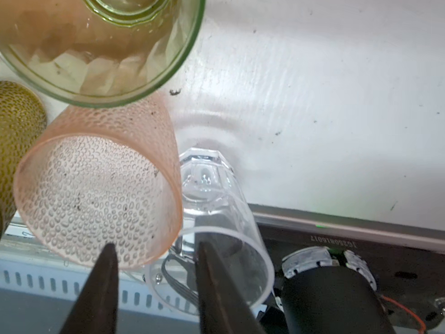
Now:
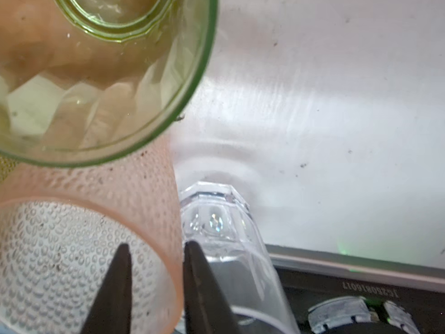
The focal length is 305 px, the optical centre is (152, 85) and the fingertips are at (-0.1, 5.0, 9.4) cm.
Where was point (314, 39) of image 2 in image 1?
[285, 27]
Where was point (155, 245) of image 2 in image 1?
[164, 170]
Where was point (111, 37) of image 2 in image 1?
[122, 22]
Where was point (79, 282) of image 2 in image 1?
[96, 220]
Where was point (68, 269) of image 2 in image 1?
[87, 210]
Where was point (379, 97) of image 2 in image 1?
[337, 76]
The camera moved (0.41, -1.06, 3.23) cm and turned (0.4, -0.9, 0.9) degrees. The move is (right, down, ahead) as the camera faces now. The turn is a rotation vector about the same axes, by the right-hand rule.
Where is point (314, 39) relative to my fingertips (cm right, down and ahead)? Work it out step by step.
Match in image 1: (285, 27)
Lens distortion: small
Without the rotation = (285, 27) rotated by (-0.4, 0.9, -0.9) degrees = (290, 27)
Parallax in x = 290 - 314 = -24 px
Pixels from centre = 290 - 152 = 138 px
Depth = (focal length * move right - pixels from centre * move ahead) / parallax = (305 * 0.41 - 138 * 3.23) / (-24) = (125.05 - 445.74) / (-24) = -320.69 / (-24) = 13.4 cm
Right of the camera = (x - centre x) * depth / focal length = (314 - 152) * 13.4 / 305 = 7.1 cm
Down from the camera = (y - centre y) * depth / focal length = (39 - 85) * 13.4 / 305 = -2.0 cm
From the fingertips = (right, down, depth) - fingertips = (7.1, -2.0, 13.4) - (-0.1, 5.0, 9.4) = (7.2, -7.0, 4.0) cm
Between the fingers? no
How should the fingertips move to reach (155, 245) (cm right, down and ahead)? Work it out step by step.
Match in image 1: (164, 170)
Lens distortion: small
Without the rotation = (164, 170) rotated by (-0.4, 0.9, -0.9) degrees = (170, 172)
Parallax in y = 172 - 245 = -73 px
Pixels from centre = 172 - 85 = 87 px
Depth = (focal length * move down - pixels from centre * move ahead) / parallax = (305 * (-1.06) - 87 * 3.23) / (-73) = (-323.3 - 281.01) / (-73) = -604.31 / (-73) = 8.3 cm
Right of the camera ~ 0.1 cm
Down from the camera ~ 4.1 cm
From the fingertips = (right, down, depth) - fingertips = (0.1, 4.1, 8.3) - (-0.1, 5.0, 9.4) = (0.2, -0.9, -1.1) cm
Between the fingers? maybe
